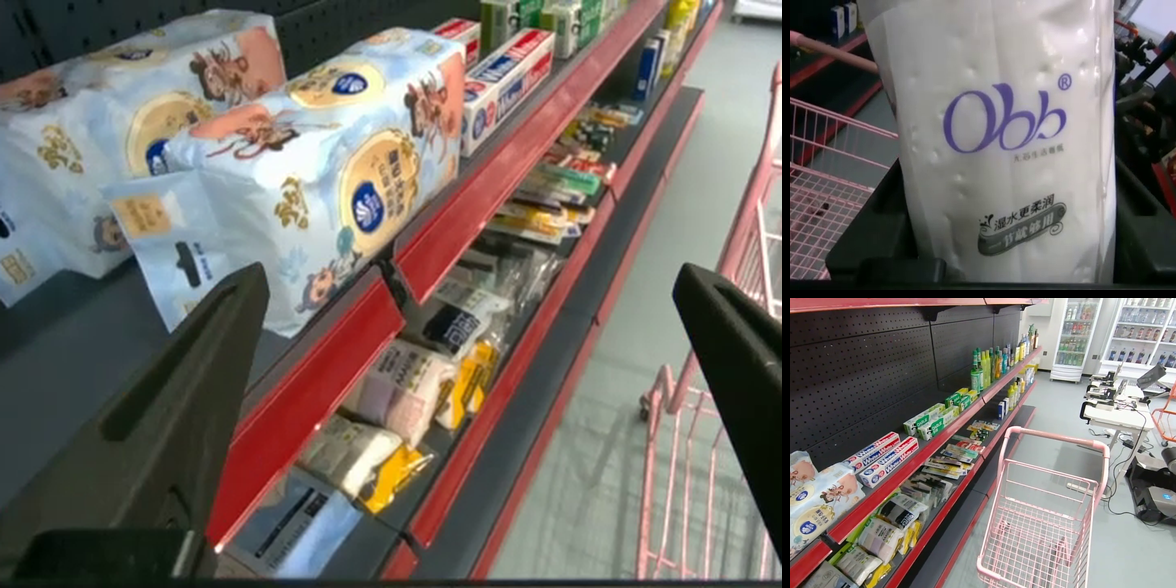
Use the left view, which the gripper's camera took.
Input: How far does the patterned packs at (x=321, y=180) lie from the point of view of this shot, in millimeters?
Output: 275 millimeters
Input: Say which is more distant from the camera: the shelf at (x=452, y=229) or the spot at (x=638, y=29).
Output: the spot at (x=638, y=29)
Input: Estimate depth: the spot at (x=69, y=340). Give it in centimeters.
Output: 33 centimeters
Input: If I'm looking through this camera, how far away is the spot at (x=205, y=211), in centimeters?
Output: 27 centimeters
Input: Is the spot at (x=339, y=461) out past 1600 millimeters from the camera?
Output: no
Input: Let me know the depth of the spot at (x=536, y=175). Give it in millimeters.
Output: 1146 millimeters
